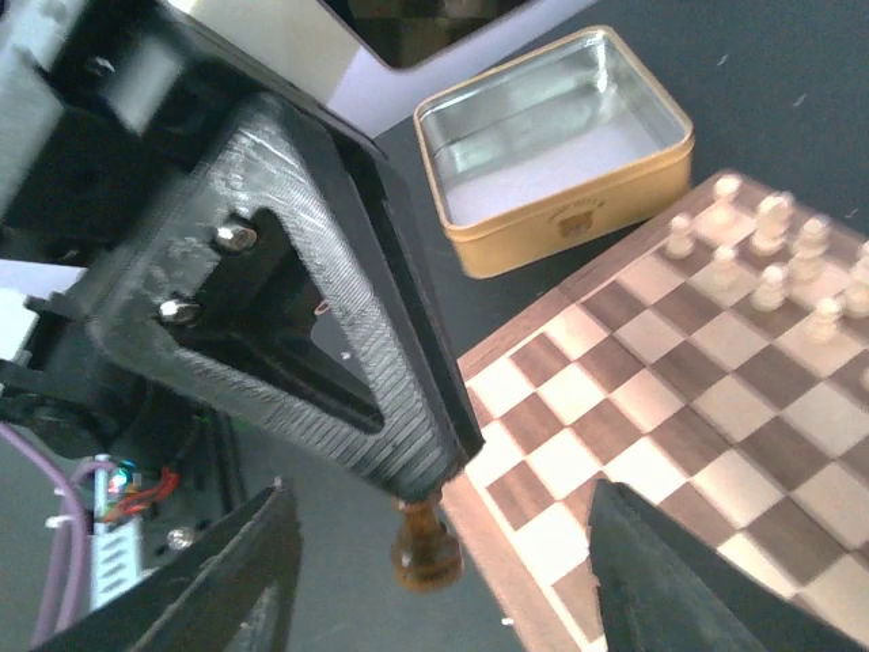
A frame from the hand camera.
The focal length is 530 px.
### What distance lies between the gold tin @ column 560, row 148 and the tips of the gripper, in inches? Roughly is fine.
I'd put it at 17 inches.

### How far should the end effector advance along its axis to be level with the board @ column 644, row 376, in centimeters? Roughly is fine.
About 19 centimeters along the axis.

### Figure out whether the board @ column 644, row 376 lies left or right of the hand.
Confirmed: right.

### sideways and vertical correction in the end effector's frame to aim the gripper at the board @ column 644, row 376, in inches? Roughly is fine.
Go 5 inches to the right and 3 inches down.

